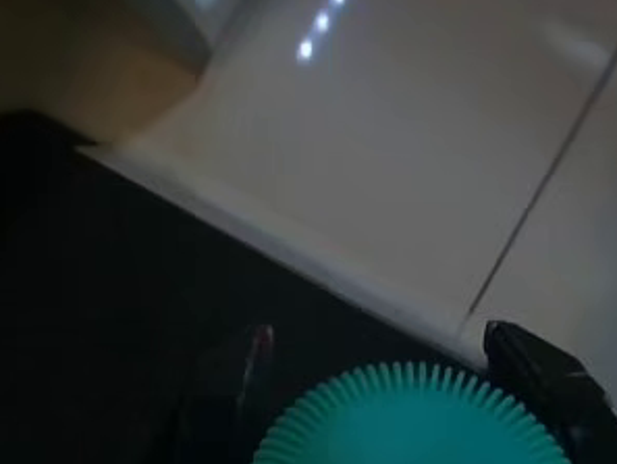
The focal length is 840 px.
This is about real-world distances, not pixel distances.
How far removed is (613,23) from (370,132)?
0.201 meters

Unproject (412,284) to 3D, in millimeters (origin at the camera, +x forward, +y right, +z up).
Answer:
(625, 79, -41)

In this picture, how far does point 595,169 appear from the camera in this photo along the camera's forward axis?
0.625 metres

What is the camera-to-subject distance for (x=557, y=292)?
62.2cm

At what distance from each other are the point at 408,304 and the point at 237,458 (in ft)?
1.813

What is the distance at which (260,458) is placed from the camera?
0.069 metres

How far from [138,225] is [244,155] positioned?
10.2 cm

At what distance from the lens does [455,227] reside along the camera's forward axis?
0.626 metres

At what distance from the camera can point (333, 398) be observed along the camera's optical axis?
7.2 centimetres

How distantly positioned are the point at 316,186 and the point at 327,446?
1.868 feet

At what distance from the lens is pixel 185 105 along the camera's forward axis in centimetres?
64.6

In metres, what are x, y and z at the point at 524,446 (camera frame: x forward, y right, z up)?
(0.069, 0.018, -0.018)

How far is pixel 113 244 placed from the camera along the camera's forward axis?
0.599m

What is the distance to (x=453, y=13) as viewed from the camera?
0.629 m

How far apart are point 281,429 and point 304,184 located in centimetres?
56.8

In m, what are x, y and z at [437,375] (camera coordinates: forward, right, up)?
(0.074, 0.012, -0.013)

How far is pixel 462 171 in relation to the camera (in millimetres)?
627
